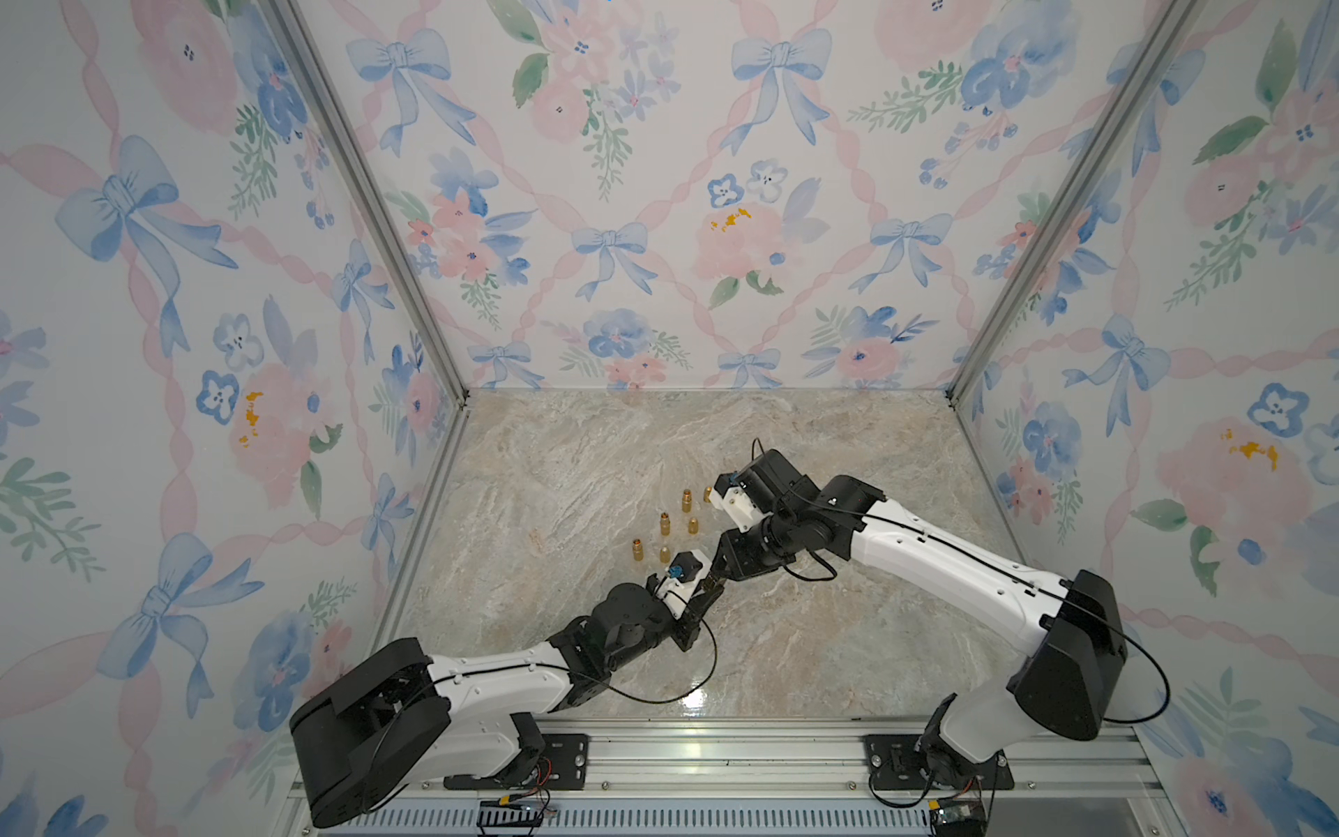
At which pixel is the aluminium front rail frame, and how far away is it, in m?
(850, 780), 0.743 m
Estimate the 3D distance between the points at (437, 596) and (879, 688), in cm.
75.9
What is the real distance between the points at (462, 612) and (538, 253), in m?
0.673
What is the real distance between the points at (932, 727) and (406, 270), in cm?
114.2
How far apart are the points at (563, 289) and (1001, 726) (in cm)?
98.6
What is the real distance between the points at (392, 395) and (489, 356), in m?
0.250
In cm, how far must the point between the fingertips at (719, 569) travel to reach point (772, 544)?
14.7
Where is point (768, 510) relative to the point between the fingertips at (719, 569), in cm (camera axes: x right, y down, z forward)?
4.8, -10.6, -14.2
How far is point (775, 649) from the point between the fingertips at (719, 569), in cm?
20.2
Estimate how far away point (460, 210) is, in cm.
93.0
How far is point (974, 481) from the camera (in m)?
1.081
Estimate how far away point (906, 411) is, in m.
1.203
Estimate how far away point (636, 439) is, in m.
1.147
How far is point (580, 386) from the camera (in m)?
1.253
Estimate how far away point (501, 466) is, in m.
1.101
